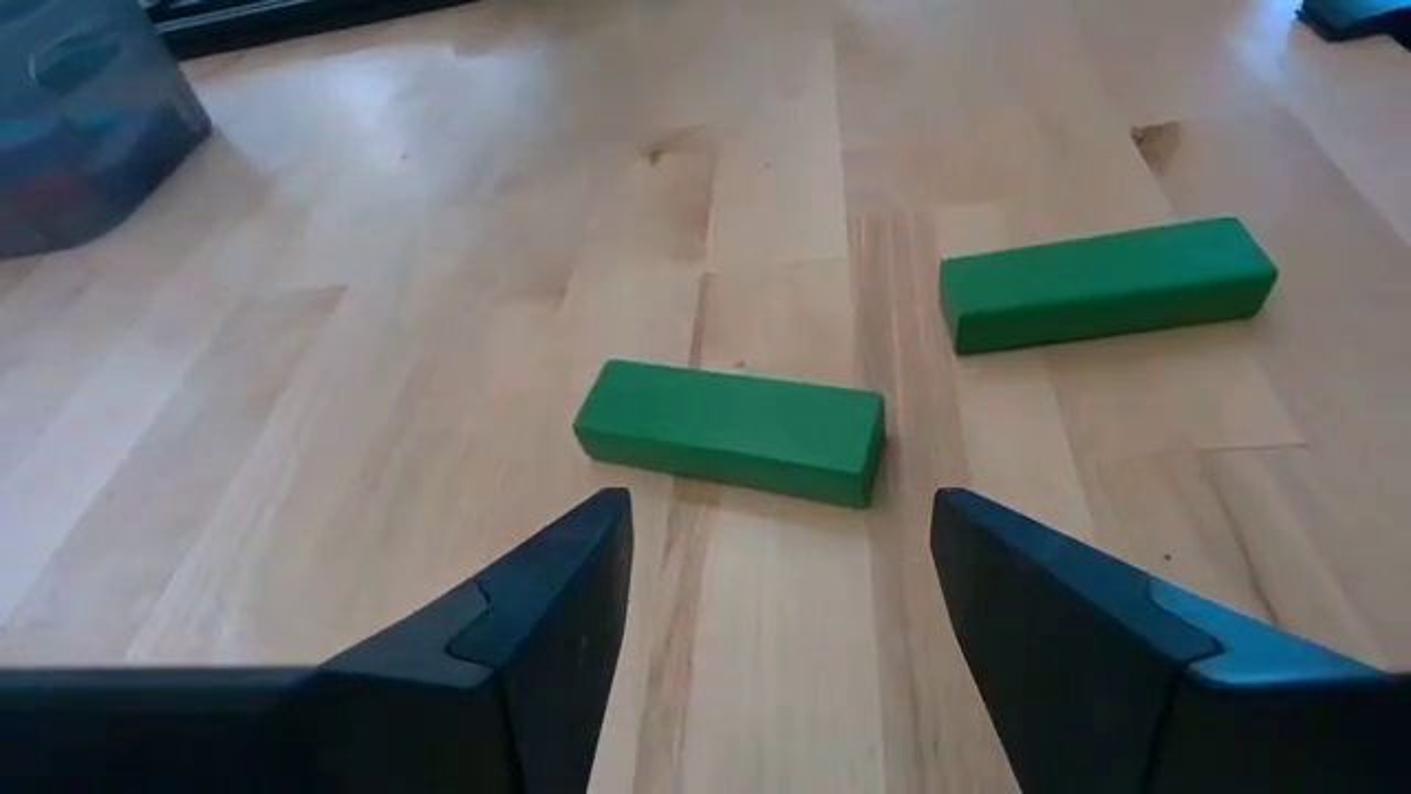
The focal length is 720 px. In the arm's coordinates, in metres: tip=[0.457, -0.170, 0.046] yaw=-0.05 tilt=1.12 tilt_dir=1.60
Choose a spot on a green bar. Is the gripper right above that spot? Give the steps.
Green bar: at (766, 433)
Where the gripper would land: (798, 666)
Offset right in the picture ≈ -0.002 m
Offset up in the picture ≈ 0.050 m
Picture right, in the arm's axes = (cos(yaw), sin(yaw)) = (cos(-0.05), sin(-0.05)) = (0.999, -0.050)
Picture up, in the arm's axes = (-sin(yaw), cos(yaw)) = (0.050, 0.999)
Move = offset right × picture right + offset up × picture up = -0.002 × (0.999, -0.050) + 0.050 × (0.050, 0.999) = (0.001, 0.050) m
New position = tip + move = (0.457, -0.170) + (0.001, 0.050) = (0.458, -0.120) m
Length of the move = √(0.001² + 0.050²) = 0.050 m
Lined up (within 0.02 m)? 0.050 ≥ 0.02, so no
